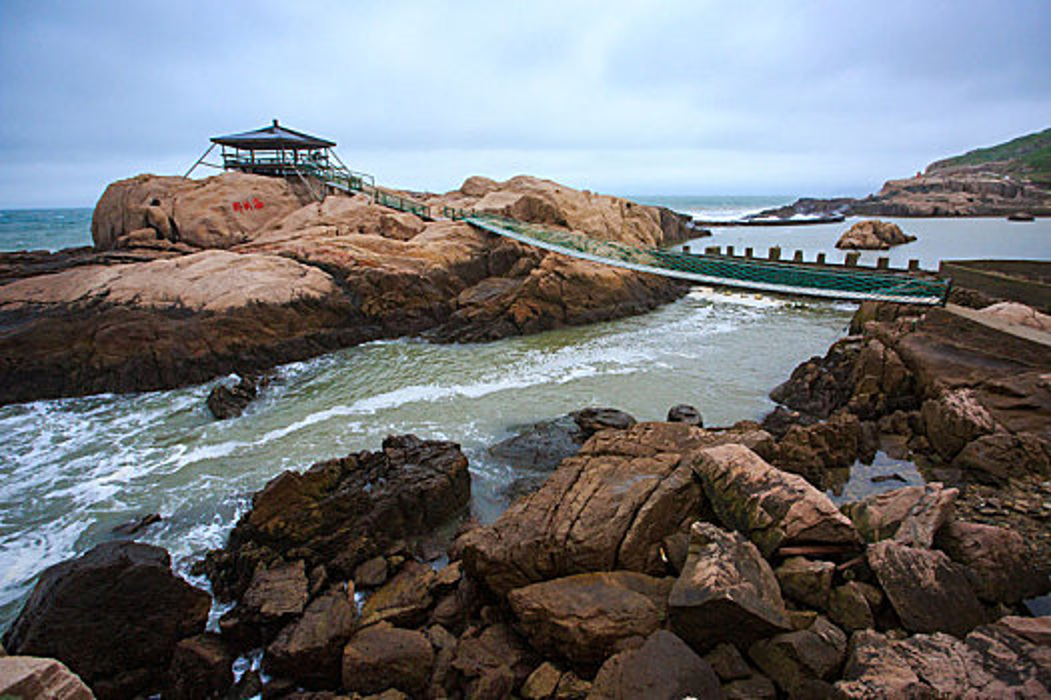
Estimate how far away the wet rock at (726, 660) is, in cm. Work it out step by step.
Endpoints: (719, 645), (744, 678)
Physical size: about 32.7 cm
Apparent size = sqrt((744 - 719)^2 + (678 - 645)^2) = 41 px
Focal length: about 520 px
Distance = focal length * physical size / apparent size = 520 * 32.7 / 41 = 414.7 cm
